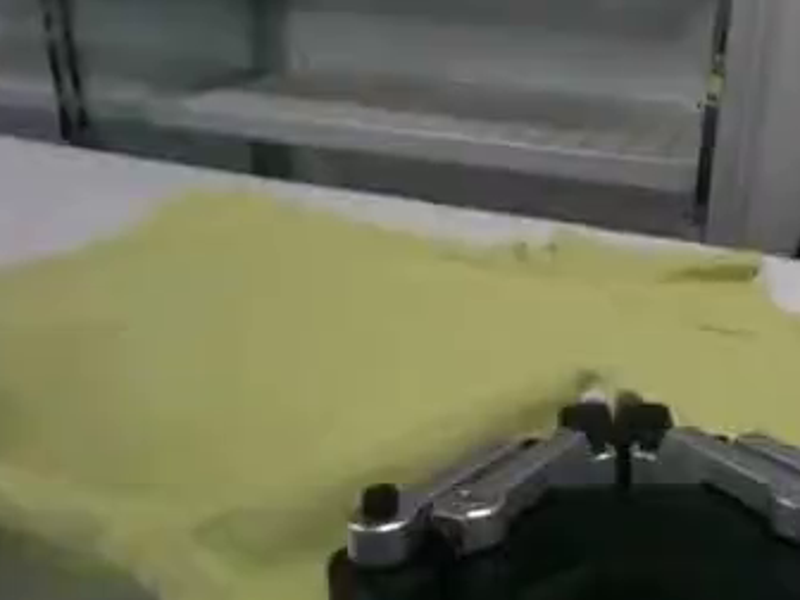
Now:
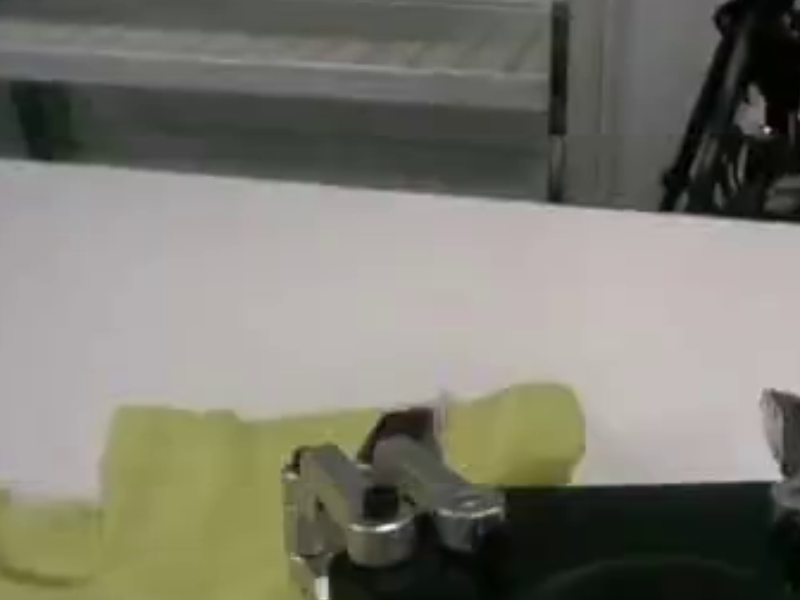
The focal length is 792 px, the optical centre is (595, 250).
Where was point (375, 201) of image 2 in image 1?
[582, 232]
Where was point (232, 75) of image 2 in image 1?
[441, 147]
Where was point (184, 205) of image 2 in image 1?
[454, 224]
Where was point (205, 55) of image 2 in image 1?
[422, 131]
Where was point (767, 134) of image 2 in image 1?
out of view
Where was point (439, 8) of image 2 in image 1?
[603, 104]
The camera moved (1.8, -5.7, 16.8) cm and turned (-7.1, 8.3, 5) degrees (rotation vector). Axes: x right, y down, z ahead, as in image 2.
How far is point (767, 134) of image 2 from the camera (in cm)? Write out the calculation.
In image 1: out of view, so can't triangulate
Depth ≈ 90.9 cm
